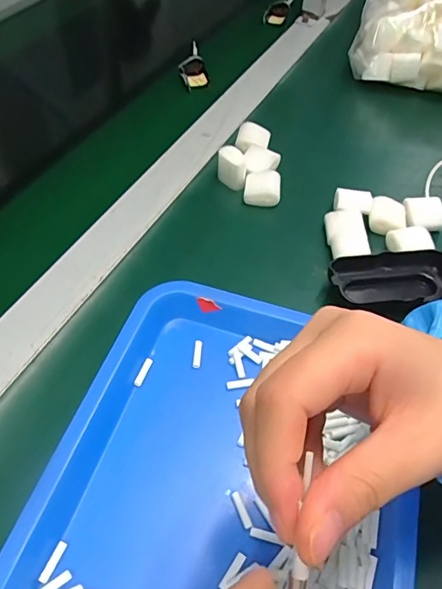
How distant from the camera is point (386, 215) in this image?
1.489 feet

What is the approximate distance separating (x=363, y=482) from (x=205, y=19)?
1771mm

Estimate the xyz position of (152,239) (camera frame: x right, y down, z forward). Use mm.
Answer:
(-66, -53, 446)

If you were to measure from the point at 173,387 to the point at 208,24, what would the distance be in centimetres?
161.9

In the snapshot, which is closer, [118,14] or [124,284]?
[124,284]

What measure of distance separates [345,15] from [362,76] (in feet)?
0.566

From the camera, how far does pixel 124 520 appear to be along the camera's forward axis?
0.974ft

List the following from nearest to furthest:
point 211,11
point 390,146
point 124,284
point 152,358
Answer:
1. point 152,358
2. point 124,284
3. point 390,146
4. point 211,11

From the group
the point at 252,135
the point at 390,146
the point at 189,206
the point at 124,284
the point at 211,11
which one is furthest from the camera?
the point at 211,11

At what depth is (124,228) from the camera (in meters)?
0.457

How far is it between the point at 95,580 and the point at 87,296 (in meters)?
0.216

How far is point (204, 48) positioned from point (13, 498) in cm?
173.3

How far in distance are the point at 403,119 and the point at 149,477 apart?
21.81 inches

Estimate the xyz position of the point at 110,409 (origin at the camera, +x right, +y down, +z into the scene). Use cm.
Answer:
(-8.1, 8.5, 34.2)

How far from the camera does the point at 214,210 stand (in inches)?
19.05

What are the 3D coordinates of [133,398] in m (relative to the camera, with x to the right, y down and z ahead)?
(-0.066, 0.078, 0.348)

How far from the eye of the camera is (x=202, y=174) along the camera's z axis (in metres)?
0.497

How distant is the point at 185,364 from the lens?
0.363 m

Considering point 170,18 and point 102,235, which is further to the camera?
point 170,18

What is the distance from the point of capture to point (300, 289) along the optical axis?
425 millimetres

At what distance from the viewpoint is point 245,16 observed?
5.011ft

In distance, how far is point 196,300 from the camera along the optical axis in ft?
1.236

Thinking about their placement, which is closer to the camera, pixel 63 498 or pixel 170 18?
pixel 63 498
